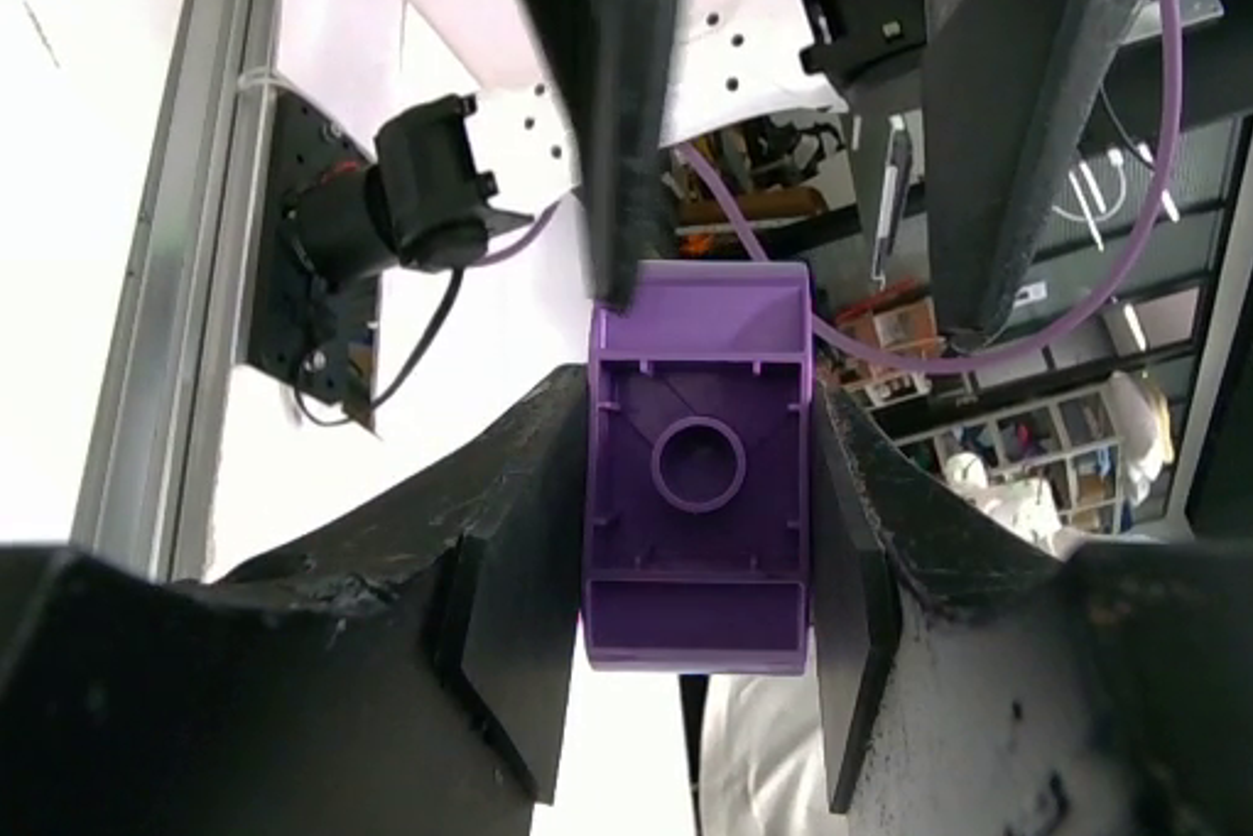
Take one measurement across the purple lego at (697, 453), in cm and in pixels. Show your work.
Physical span ~ 5.8 cm
Edge pixels: (695, 669), (700, 262)
Span in pixels = sqrt((700 - 695)**2 + (669 - 262)**2) = 407 px
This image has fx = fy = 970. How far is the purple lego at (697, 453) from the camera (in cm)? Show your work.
Depth = focal length * physical span / span in pixels = 970 * 5.8 / 407 = 13.8 cm
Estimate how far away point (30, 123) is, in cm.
43.2
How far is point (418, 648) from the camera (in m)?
0.070
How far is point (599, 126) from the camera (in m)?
0.124
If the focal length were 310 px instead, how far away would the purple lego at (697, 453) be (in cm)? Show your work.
Depth = focal length * physical span / span in pixels = 310 * 5.8 / 407 = 4.4 cm
